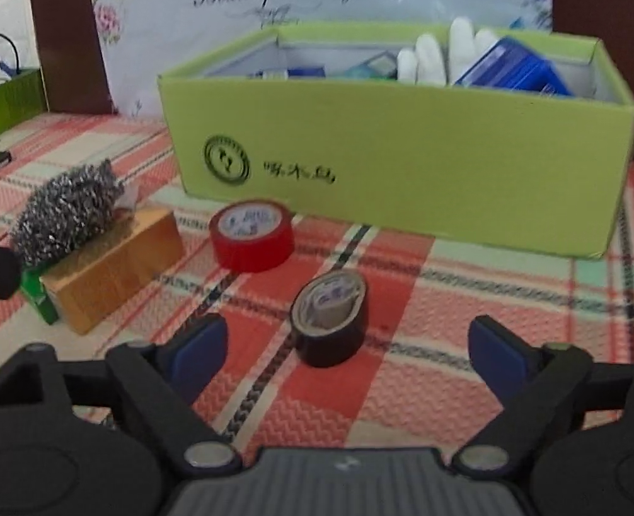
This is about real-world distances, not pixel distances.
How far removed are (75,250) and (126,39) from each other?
34.6cm

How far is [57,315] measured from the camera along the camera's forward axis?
23.4cm

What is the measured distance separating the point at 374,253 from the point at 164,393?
0.629 ft

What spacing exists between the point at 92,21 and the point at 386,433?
55.3 centimetres

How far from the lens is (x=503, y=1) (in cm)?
30.1

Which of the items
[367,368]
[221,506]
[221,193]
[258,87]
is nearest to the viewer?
[221,506]

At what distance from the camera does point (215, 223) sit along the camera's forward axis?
0.262 metres

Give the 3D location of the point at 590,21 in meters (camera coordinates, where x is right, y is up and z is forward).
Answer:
(0.209, 0.176, 0.280)

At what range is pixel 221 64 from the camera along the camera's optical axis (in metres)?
0.329

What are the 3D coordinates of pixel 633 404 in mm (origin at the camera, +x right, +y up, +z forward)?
(54, -27, 65)

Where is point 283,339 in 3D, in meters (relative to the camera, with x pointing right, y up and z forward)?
(-0.016, -0.038, 0.214)

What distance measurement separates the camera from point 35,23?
53.1 centimetres

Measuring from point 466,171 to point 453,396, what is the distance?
0.113 meters

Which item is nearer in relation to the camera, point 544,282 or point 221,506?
point 221,506

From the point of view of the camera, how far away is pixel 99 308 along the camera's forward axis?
22.9cm

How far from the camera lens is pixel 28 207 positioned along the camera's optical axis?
0.747 ft

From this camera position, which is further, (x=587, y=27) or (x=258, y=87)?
(x=587, y=27)

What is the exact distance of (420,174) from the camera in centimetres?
24.1

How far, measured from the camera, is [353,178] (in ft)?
0.857

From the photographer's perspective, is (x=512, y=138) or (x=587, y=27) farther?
(x=587, y=27)

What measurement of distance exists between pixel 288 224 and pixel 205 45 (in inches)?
11.03

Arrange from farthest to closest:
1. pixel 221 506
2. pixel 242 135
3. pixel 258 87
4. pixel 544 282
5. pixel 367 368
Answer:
pixel 242 135
pixel 258 87
pixel 544 282
pixel 367 368
pixel 221 506

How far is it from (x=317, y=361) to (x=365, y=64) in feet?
0.759
